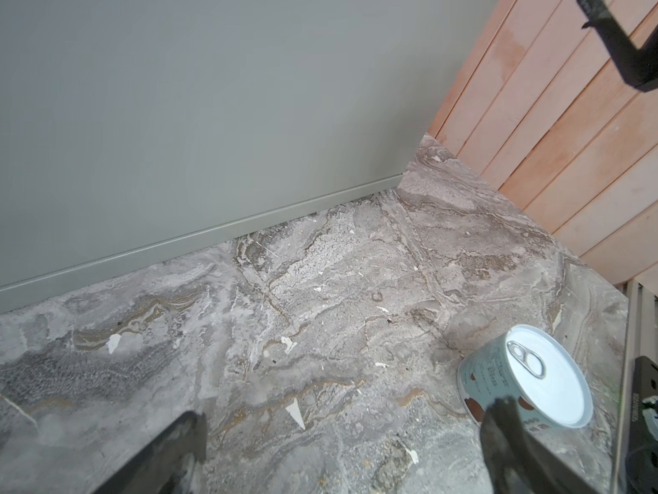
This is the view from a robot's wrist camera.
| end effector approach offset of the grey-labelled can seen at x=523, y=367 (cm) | 9.8 |
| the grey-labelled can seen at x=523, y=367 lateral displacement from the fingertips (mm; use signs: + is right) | +144 |
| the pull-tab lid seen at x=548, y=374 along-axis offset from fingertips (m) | 0.098 |
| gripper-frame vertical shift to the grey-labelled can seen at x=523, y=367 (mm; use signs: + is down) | +80 |
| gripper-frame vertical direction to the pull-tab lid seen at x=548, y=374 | down |
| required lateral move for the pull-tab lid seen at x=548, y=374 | right |
